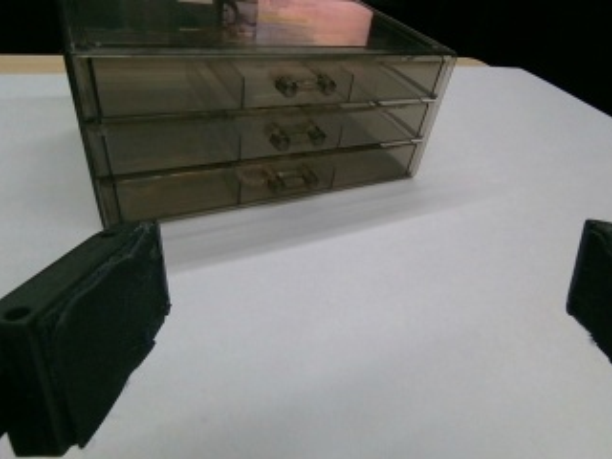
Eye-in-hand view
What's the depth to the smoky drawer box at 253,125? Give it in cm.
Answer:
The distance between the lens and the smoky drawer box at 253,125 is 25cm.
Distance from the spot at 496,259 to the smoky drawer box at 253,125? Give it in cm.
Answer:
The actual distance between the smoky drawer box at 253,125 and the spot at 496,259 is close to 18cm.
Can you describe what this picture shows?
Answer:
An open dark gripper is facing a smoky, translucent set of drawers that sits on a white surface against a dark background.
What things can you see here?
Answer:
A see-through drawer box with a pinkish item on top, a white tabletop, and two dark gripper fingers.
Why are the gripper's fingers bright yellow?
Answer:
They aren't yellow; the gripper's fingers are black or very dark.
